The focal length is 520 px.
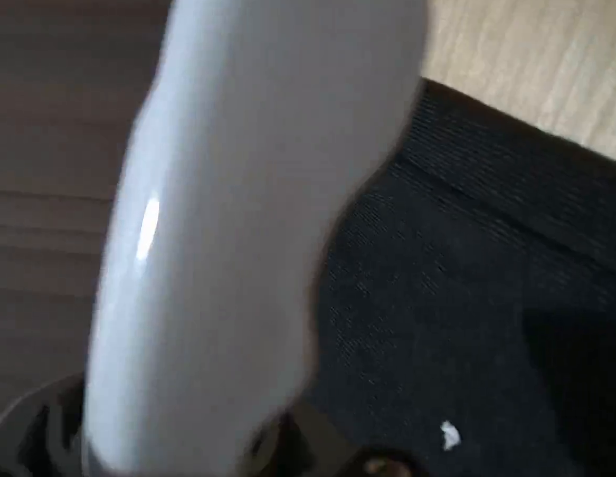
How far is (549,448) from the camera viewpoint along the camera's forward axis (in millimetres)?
130

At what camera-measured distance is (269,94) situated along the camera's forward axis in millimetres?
64

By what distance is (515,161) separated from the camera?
0.467 ft

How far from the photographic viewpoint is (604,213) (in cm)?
11.6

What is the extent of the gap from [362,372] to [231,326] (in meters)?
0.17

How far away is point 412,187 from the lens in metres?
0.19

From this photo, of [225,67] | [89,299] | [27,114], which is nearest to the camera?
[225,67]

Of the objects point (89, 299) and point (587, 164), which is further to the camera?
point (89, 299)

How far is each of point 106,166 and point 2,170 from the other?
26.5 cm

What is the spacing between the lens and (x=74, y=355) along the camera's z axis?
1551 mm

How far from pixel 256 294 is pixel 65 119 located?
119.9 cm

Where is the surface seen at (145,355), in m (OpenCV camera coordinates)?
(-0.021, 0.016, 0.068)

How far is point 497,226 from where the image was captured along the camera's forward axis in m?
0.15

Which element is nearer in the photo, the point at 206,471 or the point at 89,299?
the point at 206,471

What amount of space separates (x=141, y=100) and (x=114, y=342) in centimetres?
115.3

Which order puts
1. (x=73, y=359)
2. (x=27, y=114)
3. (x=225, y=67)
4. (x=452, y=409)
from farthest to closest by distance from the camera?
(x=73, y=359), (x=27, y=114), (x=452, y=409), (x=225, y=67)

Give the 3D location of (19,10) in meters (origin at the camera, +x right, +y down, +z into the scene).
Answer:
(-0.581, -0.483, 0.931)

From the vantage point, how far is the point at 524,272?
0.14 m

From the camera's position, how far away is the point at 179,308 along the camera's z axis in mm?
67

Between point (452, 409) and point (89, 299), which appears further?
point (89, 299)

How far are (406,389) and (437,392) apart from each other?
0.066 ft

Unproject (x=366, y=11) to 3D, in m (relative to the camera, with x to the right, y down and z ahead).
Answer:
(0.008, -0.028, 0.065)

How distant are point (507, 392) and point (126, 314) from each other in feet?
0.38
